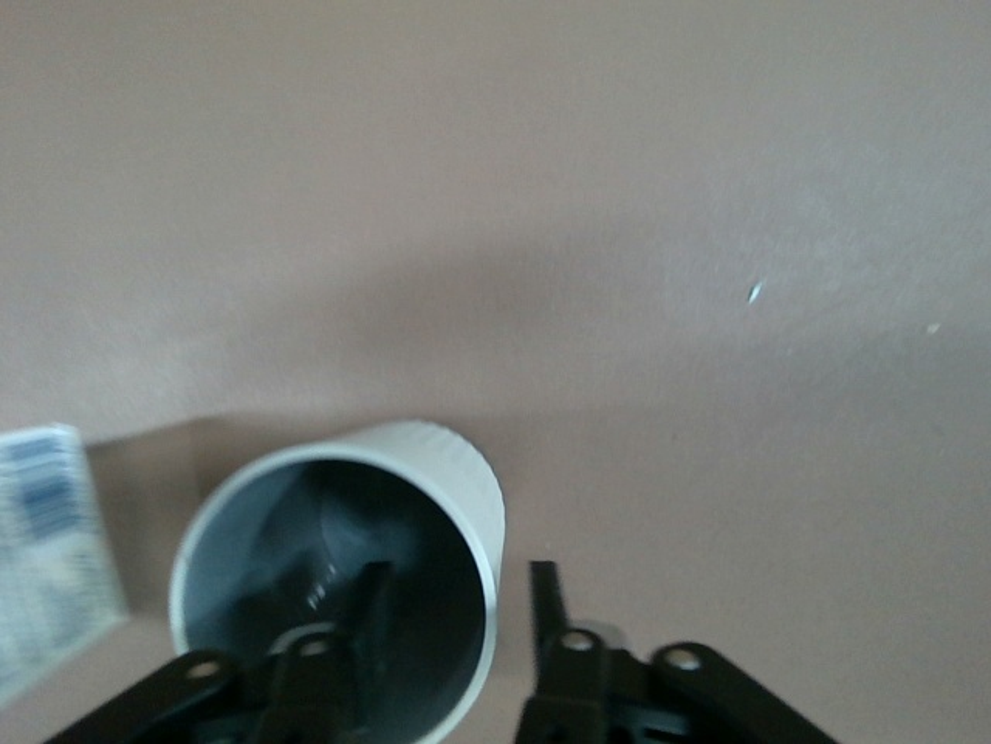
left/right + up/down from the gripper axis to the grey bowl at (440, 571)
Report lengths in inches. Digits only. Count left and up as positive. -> [+0.4, -0.9]
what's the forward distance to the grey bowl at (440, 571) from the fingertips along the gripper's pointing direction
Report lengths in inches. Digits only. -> 2.4
